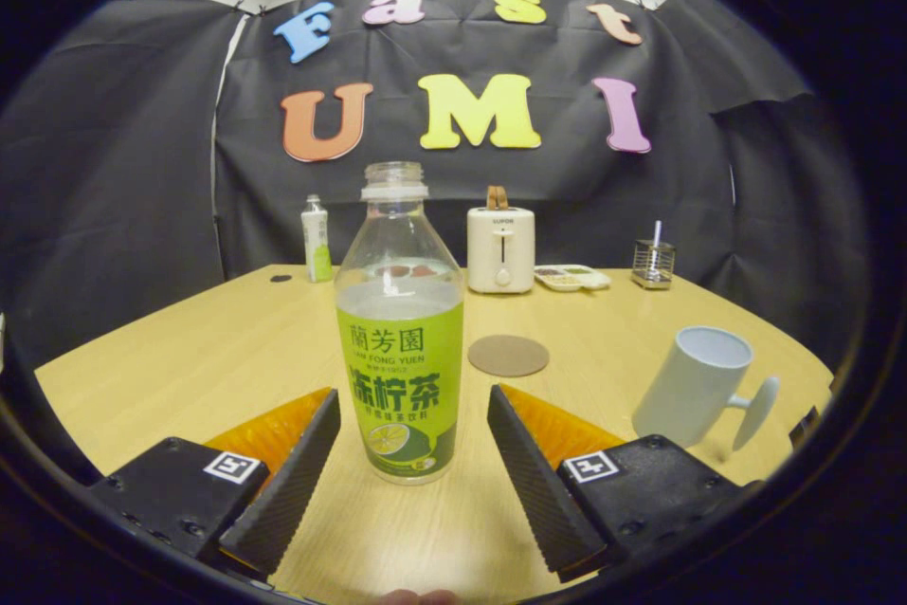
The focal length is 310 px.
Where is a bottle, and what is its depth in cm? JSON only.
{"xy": [398, 281], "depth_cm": 11.5}
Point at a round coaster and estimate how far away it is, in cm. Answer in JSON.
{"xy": [504, 355], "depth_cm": 31.4}
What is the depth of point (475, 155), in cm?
76.1
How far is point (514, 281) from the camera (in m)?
0.520
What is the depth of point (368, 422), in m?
0.132
